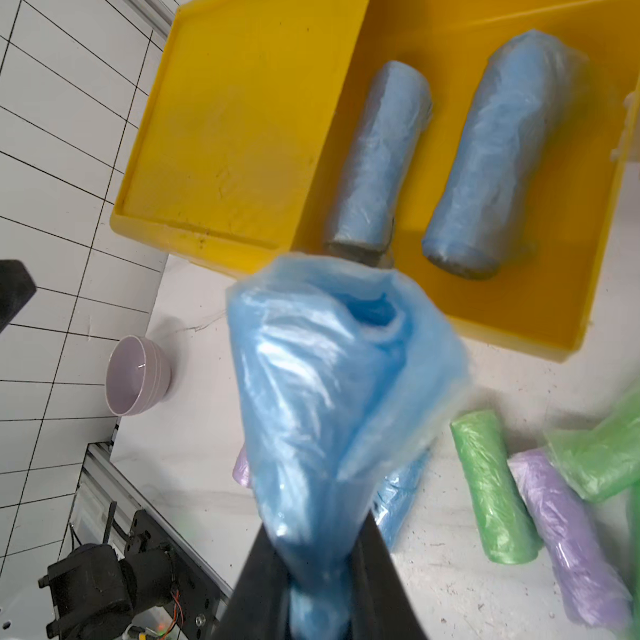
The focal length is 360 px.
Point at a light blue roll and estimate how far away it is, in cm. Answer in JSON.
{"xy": [520, 101], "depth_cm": 16.9}
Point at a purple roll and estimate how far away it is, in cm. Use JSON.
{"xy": [595, 594], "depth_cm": 23.1}
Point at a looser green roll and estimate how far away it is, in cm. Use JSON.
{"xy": [510, 538], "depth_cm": 26.4}
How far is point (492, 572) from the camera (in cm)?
29.2
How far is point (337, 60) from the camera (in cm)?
19.3
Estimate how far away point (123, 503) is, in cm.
57.8
